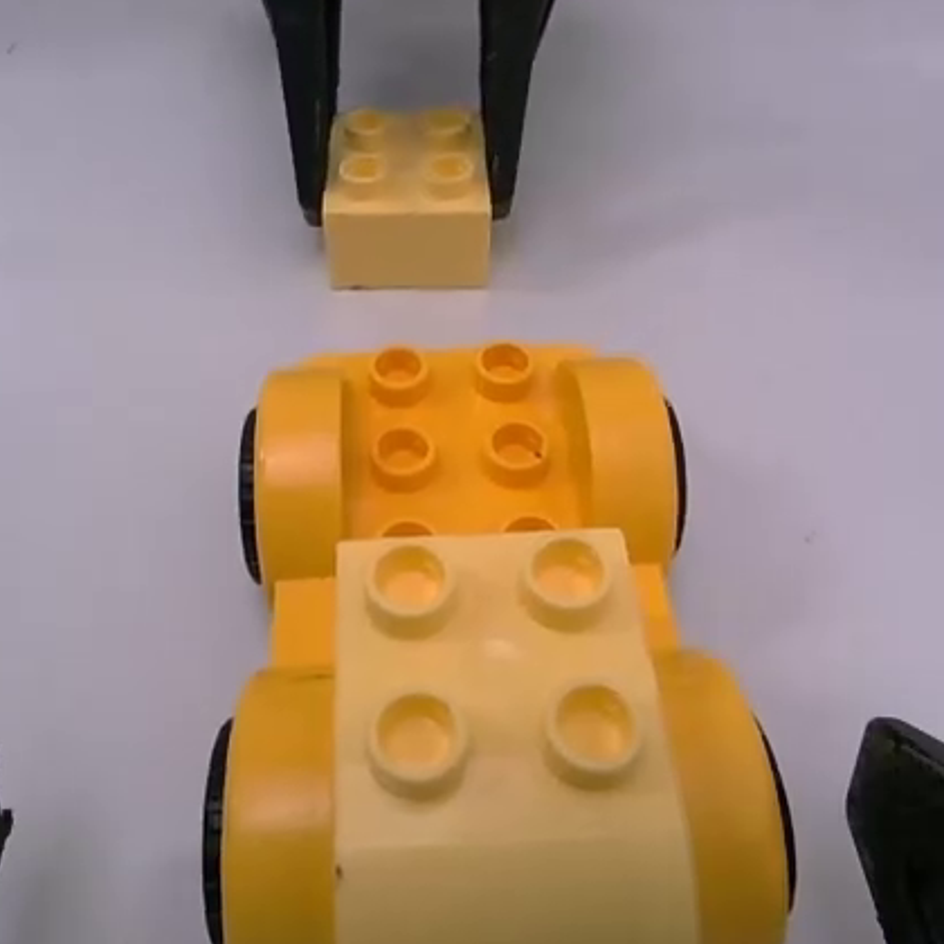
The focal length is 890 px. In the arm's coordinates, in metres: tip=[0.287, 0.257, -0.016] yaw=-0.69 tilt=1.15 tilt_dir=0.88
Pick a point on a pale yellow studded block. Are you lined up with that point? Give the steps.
Pale yellow studded block: pixel (484, 657)
Spot straight below the gripper: (425, 776)
Error right in the picture ~ 0.006 m
Error up in the picture ~ 0.007 m
Picture right, in the arm's axes = (cos(yaw), sin(yaw)) = (cos(-0.69), sin(-0.69)) = (0.771, -0.637)
Picture up, in the arm's axes = (-sin(yaw), cos(yaw)) = (0.637, 0.771)
Move = error right * picture right + error up * picture up = 0.006 * (0.771, -0.637) + 0.007 * (0.637, 0.771) = (0.009, 0.002) m
Target = tip + move = (0.287, 0.257) + (0.009, 0.002) = (0.296, 0.259) m
Distance to move = sqrt(0.009**2 + 0.002**2) = 0.009 m
Lined up (within 0.02 m)? 0.009 < 0.02, so yes
